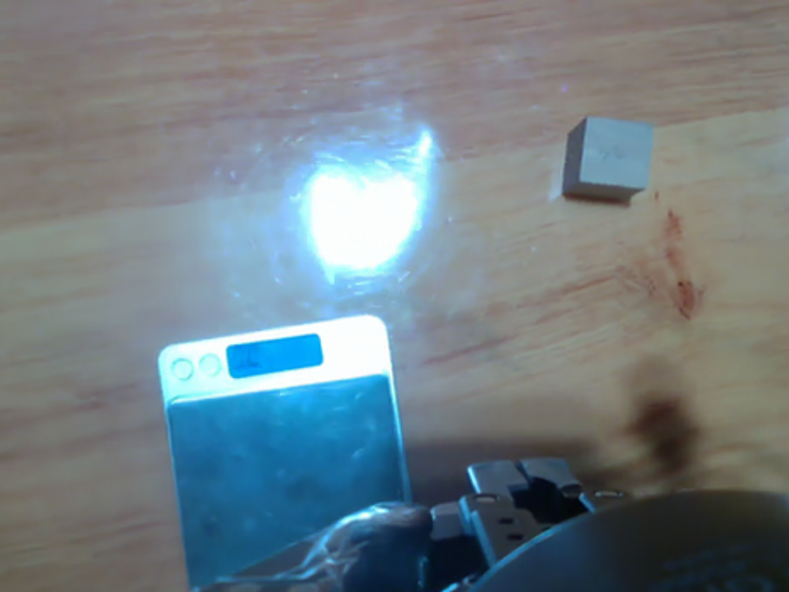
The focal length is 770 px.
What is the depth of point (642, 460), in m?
0.37
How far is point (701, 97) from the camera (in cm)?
37.1
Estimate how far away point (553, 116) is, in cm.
36.9
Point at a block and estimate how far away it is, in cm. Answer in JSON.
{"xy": [609, 143], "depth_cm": 33.9}
